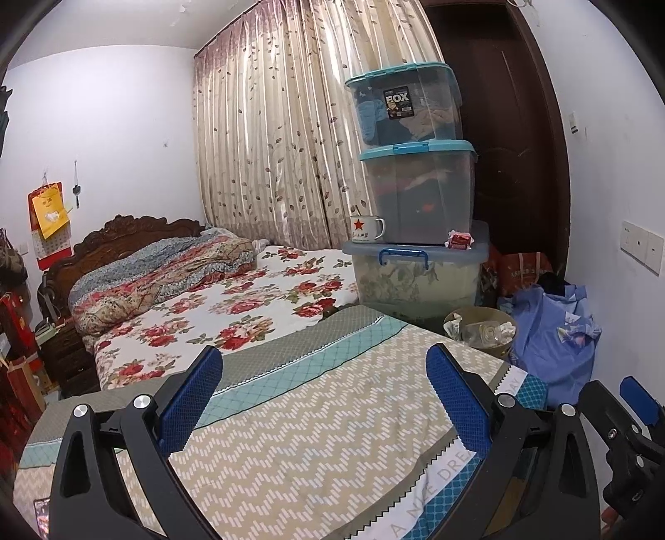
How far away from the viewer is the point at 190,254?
1.79 m

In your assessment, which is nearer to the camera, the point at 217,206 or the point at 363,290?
the point at 363,290

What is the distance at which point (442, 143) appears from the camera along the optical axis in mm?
586

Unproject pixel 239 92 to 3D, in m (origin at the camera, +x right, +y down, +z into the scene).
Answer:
(-0.738, -1.593, 1.654)

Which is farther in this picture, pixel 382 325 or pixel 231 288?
pixel 231 288

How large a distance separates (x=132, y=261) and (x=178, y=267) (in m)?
0.53

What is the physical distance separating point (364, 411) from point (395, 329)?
0.956 ft

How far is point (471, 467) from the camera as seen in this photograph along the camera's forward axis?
0.23 metres

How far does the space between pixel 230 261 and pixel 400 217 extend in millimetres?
1230

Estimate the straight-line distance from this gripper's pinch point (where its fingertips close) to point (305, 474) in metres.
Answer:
0.28

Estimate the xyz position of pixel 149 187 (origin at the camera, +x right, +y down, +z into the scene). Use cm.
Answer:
(-168.3, -87.1, 189.7)

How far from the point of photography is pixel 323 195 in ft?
5.17

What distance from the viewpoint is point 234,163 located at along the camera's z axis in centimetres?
192.9

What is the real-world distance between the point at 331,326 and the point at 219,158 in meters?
2.08

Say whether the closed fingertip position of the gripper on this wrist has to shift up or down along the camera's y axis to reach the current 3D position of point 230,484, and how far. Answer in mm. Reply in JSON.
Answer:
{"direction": "down", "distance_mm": 251}

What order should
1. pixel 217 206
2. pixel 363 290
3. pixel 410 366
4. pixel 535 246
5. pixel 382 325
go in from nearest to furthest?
pixel 410 366, pixel 382 325, pixel 363 290, pixel 535 246, pixel 217 206

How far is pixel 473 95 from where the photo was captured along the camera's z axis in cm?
104.8

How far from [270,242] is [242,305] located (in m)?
0.98

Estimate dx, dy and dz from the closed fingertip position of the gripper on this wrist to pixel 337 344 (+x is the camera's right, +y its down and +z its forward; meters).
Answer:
(0.029, 0.125, 0.480)

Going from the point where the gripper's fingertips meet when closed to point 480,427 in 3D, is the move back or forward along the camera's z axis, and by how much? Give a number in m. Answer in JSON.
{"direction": "back", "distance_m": 0.069}

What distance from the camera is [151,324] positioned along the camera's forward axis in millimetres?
1010

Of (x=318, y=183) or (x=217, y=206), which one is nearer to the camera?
(x=318, y=183)

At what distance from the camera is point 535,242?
1.14m

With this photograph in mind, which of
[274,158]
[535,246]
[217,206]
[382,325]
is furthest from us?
[217,206]

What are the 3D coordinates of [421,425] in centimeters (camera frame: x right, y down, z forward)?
(14.8, 22.7, 33.0)

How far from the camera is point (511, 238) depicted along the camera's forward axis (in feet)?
4.04

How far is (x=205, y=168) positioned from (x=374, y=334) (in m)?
2.40
